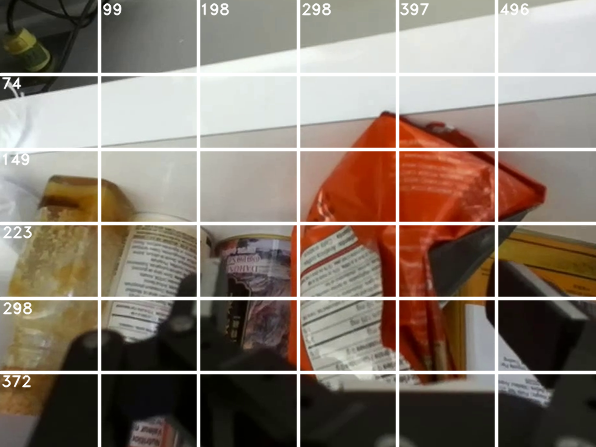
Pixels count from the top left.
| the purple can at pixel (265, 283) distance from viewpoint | 10.8 in. |
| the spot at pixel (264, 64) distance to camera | 8.0 in. |
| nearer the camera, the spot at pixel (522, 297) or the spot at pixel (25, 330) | The spot at pixel (522, 297). |
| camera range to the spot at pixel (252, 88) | 7.9 in. |
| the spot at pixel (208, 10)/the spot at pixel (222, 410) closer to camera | The spot at pixel (222, 410). |
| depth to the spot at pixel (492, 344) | 8.5 in. |
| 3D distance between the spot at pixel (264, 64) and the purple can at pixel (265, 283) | 4.9 in. |
